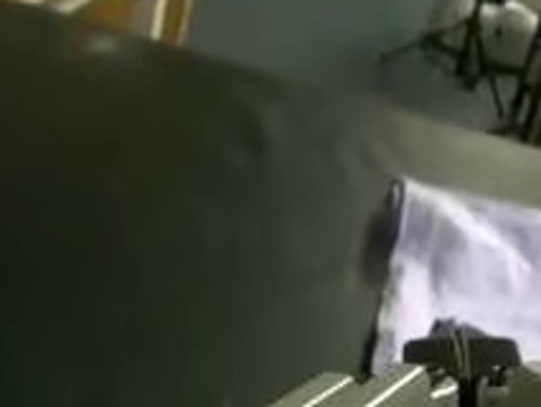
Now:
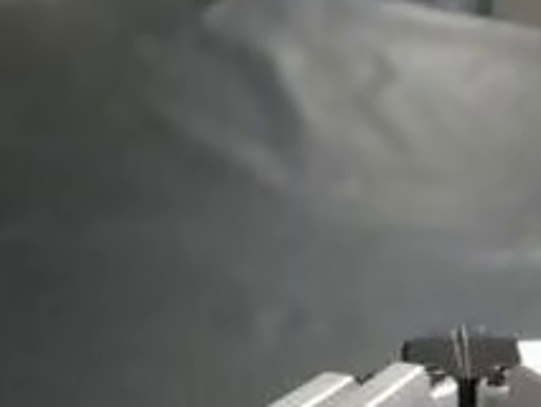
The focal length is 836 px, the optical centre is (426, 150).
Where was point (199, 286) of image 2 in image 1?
[171, 204]
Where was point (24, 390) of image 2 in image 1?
[47, 225]
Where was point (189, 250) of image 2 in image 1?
[170, 188]
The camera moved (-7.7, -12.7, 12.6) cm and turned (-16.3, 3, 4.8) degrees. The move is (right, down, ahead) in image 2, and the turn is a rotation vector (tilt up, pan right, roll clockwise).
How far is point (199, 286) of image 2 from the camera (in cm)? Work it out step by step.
In image 1: (171, 204)
Lens distortion: small
Without the rotation = (171, 204) rotated by (16.3, -3, -4.8) degrees = (112, -14)
Disparity in y = -14 - 286 = -300 px
Pixels from centre = -14 - 150 = -164 px
Depth = (focal length * move down - pixels from centre * move ahead) / disparity = (836 * (-12.7) - (-164) * 12.6) / (-300) = (-10617.2 - (-2066.4)) / (-300) = -8550.8 / (-300) = 28.5 cm
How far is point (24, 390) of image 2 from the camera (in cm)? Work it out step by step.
In image 1: (47, 225)
Lens distortion: small
Without the rotation = (47, 225) rotated by (16.3, -3, -4.8) degrees = (-14, 19)
Disparity in y = 19 - 390 = -371 px
Pixels from centre = 19 - 150 = -131 px
Depth = (focal length * move down - pixels from centre * move ahead) / disparity = (836 * (-12.7) - (-131) * 12.6) / (-371) = (-10617.2 - (-1650.6)) / (-371) = -8966.6 / (-371) = 24.2 cm
